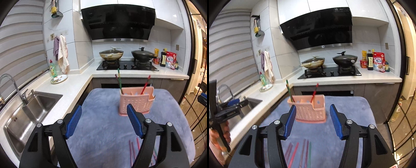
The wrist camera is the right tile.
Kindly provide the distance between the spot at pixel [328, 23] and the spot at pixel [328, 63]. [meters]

0.670

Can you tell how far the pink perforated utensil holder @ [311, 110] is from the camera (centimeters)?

37.7

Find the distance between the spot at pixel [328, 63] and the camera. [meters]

1.266

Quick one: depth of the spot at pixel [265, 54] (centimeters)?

82.8

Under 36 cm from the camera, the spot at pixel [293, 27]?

No.

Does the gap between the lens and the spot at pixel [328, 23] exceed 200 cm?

No.

